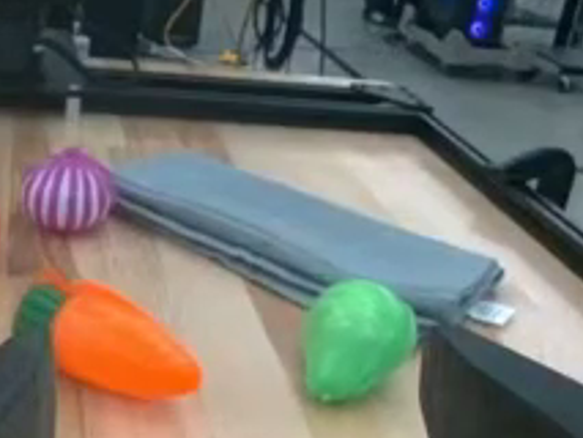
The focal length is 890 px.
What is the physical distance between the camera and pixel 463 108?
14.119 feet

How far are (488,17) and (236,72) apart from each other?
4195 millimetres

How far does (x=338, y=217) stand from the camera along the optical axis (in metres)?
0.581

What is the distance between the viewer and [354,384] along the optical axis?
40.9 cm

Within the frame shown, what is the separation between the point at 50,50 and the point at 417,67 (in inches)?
163.28

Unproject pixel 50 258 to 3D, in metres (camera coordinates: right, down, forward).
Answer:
(-0.136, 0.022, 0.486)

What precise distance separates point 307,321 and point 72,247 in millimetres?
163

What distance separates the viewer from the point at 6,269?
46.6 centimetres

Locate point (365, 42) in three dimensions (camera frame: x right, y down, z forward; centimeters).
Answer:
(38.4, -98.1, 504.1)

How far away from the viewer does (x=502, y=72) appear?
192.24 inches

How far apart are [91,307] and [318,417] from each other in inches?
4.40

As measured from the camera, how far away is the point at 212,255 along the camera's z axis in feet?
1.720

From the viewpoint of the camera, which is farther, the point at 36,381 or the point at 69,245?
the point at 69,245

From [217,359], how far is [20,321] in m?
0.096

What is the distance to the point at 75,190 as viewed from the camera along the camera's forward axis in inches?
19.96

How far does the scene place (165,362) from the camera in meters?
0.371

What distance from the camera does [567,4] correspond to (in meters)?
5.004

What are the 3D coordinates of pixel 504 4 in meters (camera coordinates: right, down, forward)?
(1.078, -1.117, 4.812)

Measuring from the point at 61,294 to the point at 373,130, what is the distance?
473 millimetres
